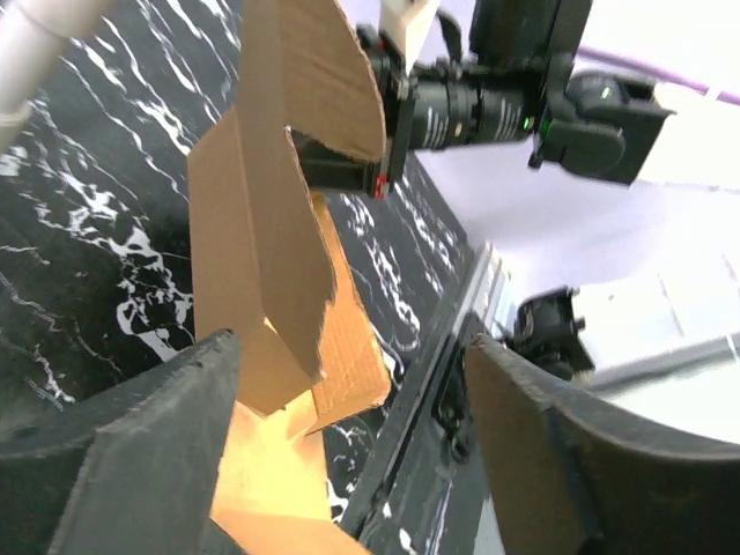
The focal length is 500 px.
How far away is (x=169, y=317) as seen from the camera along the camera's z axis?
318mm

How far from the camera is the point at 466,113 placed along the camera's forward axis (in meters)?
0.350

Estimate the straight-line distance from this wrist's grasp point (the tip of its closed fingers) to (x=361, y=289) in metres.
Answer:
0.349

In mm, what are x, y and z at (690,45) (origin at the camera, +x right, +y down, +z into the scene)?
(384, -277, 602)

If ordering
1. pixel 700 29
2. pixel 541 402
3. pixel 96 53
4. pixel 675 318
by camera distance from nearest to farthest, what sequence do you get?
1. pixel 541 402
2. pixel 96 53
3. pixel 675 318
4. pixel 700 29

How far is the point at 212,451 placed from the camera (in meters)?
0.121

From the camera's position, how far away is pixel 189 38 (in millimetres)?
446

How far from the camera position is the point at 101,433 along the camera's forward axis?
7.2cm

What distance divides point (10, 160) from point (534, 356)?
1.524 ft

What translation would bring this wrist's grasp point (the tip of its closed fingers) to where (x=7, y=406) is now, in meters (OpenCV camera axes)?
(-0.167, 0.043, 0.083)

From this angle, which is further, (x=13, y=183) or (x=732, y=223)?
(x=732, y=223)

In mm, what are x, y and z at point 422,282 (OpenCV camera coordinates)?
(63, 6, 604)

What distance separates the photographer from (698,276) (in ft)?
1.466

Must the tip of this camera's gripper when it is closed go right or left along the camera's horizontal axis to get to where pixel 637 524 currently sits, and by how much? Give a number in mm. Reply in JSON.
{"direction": "right", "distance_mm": 38}

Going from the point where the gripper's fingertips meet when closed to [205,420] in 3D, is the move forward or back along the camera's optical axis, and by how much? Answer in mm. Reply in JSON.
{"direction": "back", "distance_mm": 34}

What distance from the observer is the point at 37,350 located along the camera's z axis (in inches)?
9.89

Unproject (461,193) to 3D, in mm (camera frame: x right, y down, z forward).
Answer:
(142, -130, 780)

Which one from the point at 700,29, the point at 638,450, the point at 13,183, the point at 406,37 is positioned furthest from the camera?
the point at 700,29

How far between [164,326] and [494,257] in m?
0.610

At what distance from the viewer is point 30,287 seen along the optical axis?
0.855 feet

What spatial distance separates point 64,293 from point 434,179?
593 millimetres

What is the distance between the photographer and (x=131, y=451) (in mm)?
79

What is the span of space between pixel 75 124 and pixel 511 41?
0.951 feet

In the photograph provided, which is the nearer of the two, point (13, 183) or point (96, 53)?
point (13, 183)

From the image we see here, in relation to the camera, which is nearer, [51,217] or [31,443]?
[31,443]

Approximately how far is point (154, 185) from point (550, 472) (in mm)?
338

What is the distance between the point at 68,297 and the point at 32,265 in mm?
25
